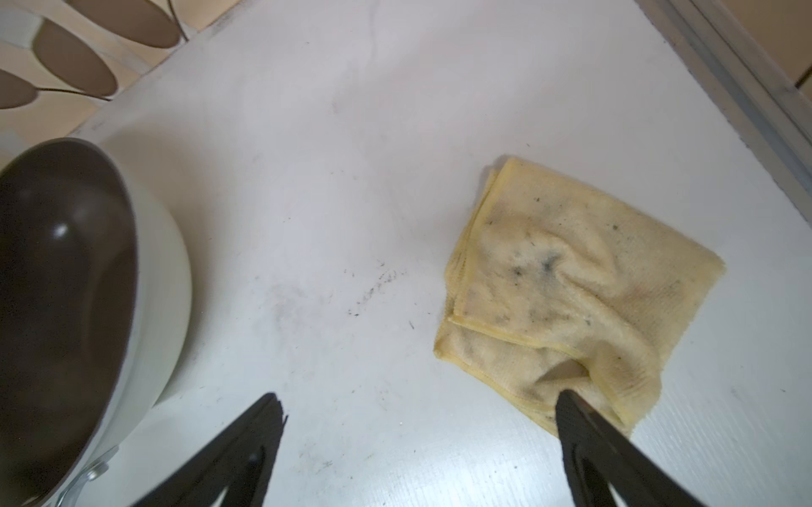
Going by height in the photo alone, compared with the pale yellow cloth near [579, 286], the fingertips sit lower.
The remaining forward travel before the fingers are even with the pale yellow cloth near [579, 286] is 10.7 centimetres.
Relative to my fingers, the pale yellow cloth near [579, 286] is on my right.
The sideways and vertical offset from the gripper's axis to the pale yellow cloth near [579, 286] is 11.8 centimetres right and 2.4 centimetres down.
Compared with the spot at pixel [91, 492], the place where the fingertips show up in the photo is higher.
